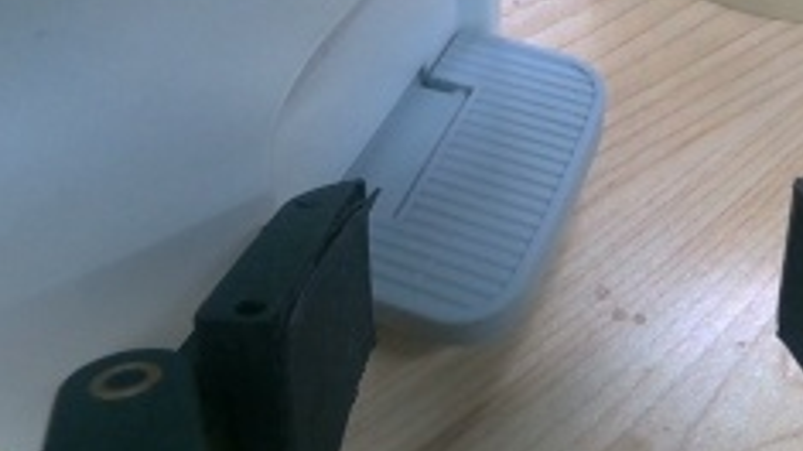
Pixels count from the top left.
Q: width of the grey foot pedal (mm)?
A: approximately 47 millimeters
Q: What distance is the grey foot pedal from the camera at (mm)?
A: approximately 164 millimeters
